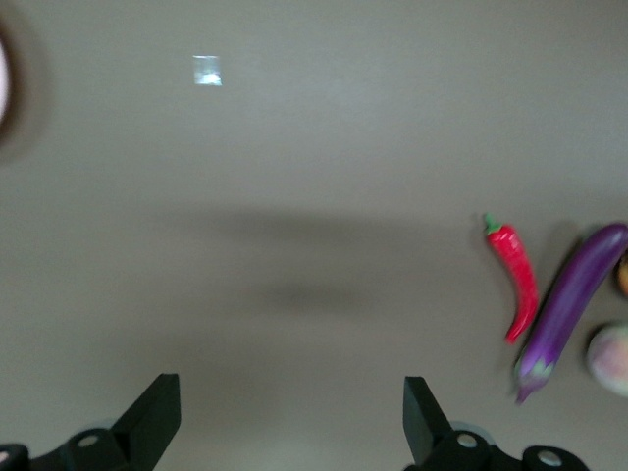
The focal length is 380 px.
If the image's left-right axis were reversed, which side of the long purple eggplant would the red chili at <504, 240> be on: right or left?
Options: right | left
right
With a horizontal ruler's zero at the left edge of the photo, which has the larger reading, the red chili at <504, 240> or the long purple eggplant?
Options: the red chili | the long purple eggplant
the long purple eggplant
